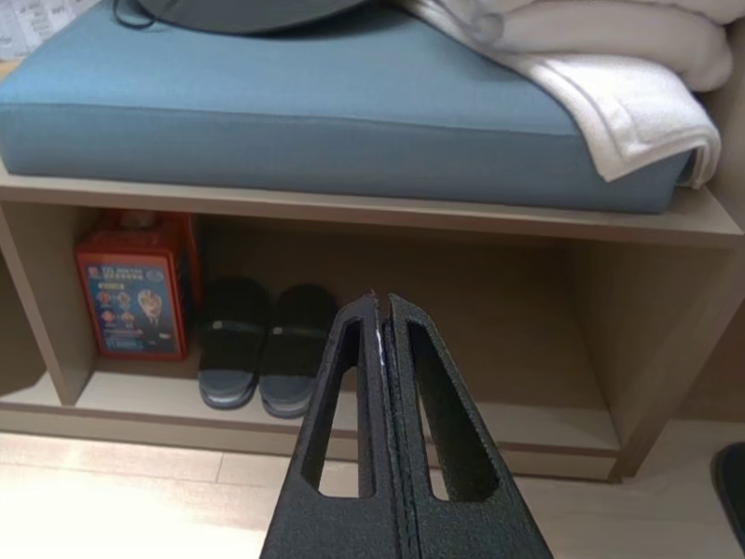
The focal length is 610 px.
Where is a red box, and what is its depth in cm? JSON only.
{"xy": [137, 259], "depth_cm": 83.1}
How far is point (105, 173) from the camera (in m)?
0.644
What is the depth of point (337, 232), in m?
1.192
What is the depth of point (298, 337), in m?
0.947
